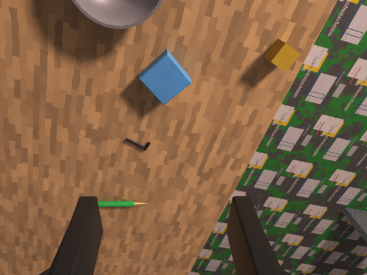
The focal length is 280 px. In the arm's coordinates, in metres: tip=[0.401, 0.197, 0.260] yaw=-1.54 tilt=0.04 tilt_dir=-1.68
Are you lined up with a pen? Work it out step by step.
Pen: at (119, 204)
Going straight down, the gripper lands at: (155, 72)
Gap right in the image ≈ -0.066 m
Gap up in the image ≈ -0.223 m
Image right, in the arm's axes = (cos(yaw), sin(yaw)) = (cos(-1.54), sin(-1.54)) = (0.031, -1.000)
Image up, in the arm's axes = (-sin(yaw), cos(yaw)) = (1.000, 0.031)
Move = gap right * image right + gap up * image up = -0.066 * (0.031, -1.000) + (-0.223) * (1.000, 0.031) = (-0.225, 0.059) m
New position = tip + move = (0.401, 0.197) + (-0.225, 0.059) = (0.176, 0.256) m
Length of the move = sqrt((-0.225)^2 + 0.059^2) = 0.233 m
Lined up (within 0.02 m)? 0.233 >= 0.02, so no
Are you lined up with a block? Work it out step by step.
Block: at (165, 77)
Going straight down, the gripper lands at: (155, 72)
Gap right in the image ≈ 0.011 m
Gap up in the image ≈ -0.007 m
Image right, in the arm's axes = (cos(yaw), sin(yaw)) = (cos(-1.54), sin(-1.54)) = (0.031, -1.000)
Image up, in the arm's axes = (-sin(yaw), cos(yaw)) = (1.000, 0.031)
Move = gap right * image right + gap up * image up = 0.011 * (0.031, -1.000) + (-0.007) * (1.000, 0.031) = (-0.007, -0.011) m
New position = tip + move = (0.401, 0.197) + (-0.007, -0.011) = (0.394, 0.186) m
Length of the move = sqrt((-0.007)^2 + (-0.011)^2) = 0.013 m
Lined up (within 0.02 m)? 0.013 < 0.02, so yes
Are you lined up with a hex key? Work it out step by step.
Hex key: at (138, 144)
Going straight down, the gripper lands at: (155, 72)
Gap right in the image ≈ -0.027 m
Gap up in the image ≈ -0.111 m
Image right, in the arm's axes = (cos(yaw), sin(yaw)) = (cos(-1.54), sin(-1.54)) = (0.031, -1.000)
Image up, in the arm's axes = (-sin(yaw), cos(yaw)) = (1.000, 0.031)
Move = gap right * image right + gap up * image up = -0.027 * (0.031, -1.000) + (-0.111) * (1.000, 0.031) = (-0.112, 0.024) m
New position = tip + move = (0.401, 0.197) + (-0.112, 0.024) = (0.289, 0.221) m
Length of the move = sqrt((-0.112)^2 + 0.024^2) = 0.115 m
Lined up (within 0.02 m)? 0.115 >= 0.02, so no
